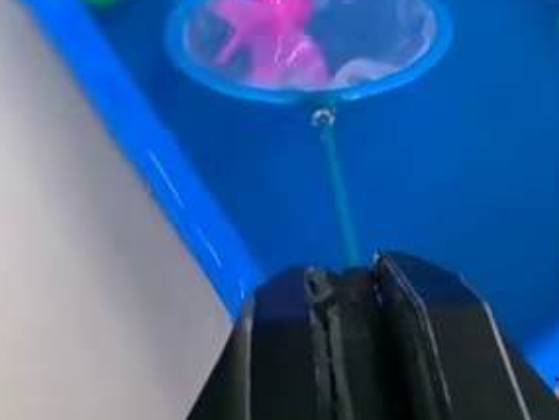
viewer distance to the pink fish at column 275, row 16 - 20.9 cm
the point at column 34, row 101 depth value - 23.5 cm
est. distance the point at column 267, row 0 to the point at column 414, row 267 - 14.5 cm
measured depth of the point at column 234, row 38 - 20.6 cm
